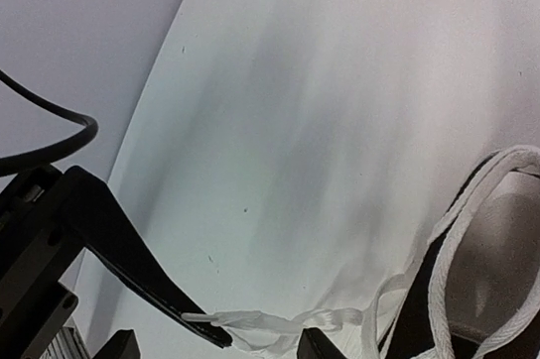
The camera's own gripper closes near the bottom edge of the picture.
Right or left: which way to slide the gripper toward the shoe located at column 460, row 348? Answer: Right.
